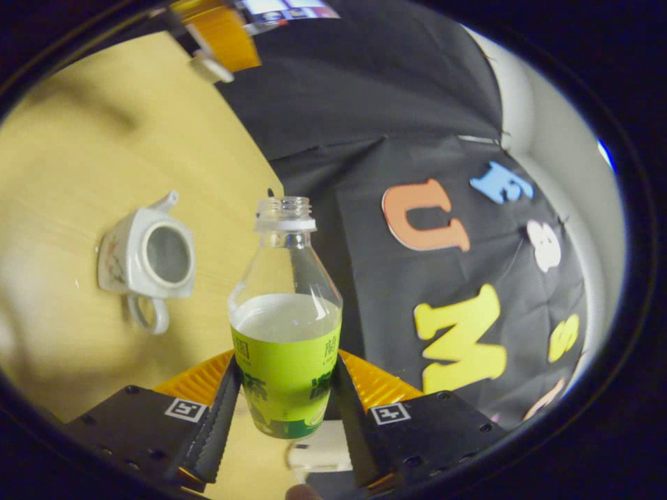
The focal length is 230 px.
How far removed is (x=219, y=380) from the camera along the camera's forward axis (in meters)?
0.080

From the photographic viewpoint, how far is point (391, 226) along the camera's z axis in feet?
2.376

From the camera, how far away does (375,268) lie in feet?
2.160

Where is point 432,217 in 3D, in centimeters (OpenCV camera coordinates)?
(36.0, -13.0, 73.7)

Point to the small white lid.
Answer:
(208,68)

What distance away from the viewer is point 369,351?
0.546 metres

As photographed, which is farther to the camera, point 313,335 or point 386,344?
point 386,344

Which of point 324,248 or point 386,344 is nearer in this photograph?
point 386,344

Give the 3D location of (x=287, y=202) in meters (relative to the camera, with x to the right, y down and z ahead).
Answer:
(-0.021, -0.025, 0.100)

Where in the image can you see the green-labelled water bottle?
(287, 332)

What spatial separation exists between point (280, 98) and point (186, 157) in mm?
582

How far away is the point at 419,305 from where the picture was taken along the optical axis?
0.595 meters

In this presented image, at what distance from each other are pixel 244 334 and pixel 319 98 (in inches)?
34.10

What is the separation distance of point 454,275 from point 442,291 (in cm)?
7.6

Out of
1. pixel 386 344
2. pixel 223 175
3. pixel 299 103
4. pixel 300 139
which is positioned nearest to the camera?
pixel 223 175

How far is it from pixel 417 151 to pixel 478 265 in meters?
0.635

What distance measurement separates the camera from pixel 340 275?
25.76 inches

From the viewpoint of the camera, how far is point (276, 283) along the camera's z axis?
93 mm

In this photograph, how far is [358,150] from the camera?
911 millimetres

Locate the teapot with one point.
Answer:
(148, 257)
